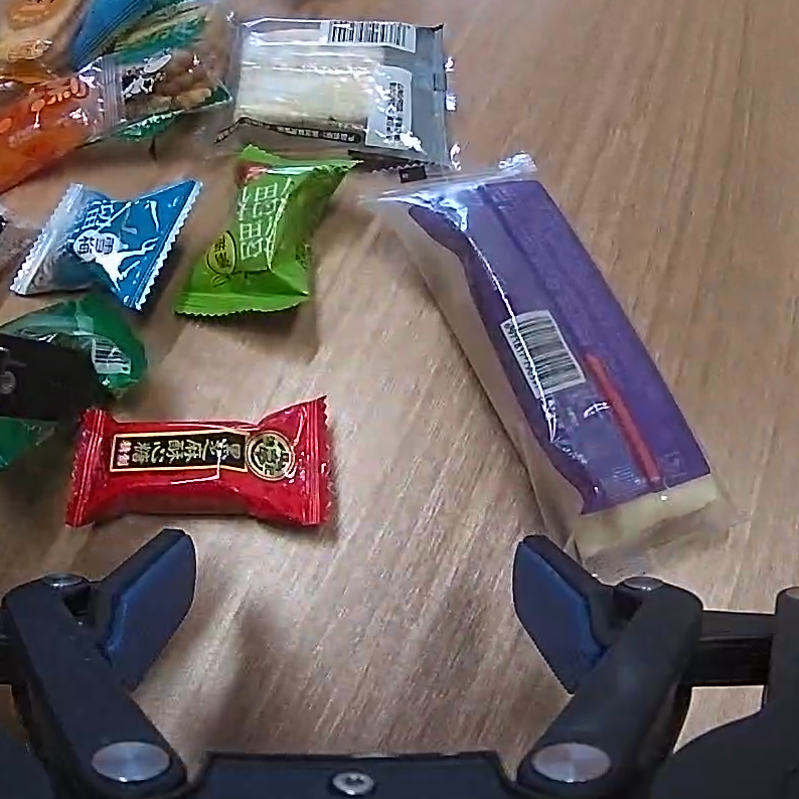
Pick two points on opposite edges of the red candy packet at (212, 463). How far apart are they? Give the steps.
True size ≈ 7.2 cm
Edge pixels: (72, 463), (330, 463)
Apparent size = 330 - 72 = 258 px
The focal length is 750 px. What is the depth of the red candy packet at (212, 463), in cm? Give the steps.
Distance = focal length · true size / apparent size = 750 · 7.2 / 258 = 20.9 cm
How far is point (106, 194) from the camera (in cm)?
26.0
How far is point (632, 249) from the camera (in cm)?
23.5
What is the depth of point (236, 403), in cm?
21.9
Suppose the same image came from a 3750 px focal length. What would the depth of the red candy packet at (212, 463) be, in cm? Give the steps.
Distance = focal length · true size / apparent size = 3750 · 7.2 / 258 = 104.7 cm
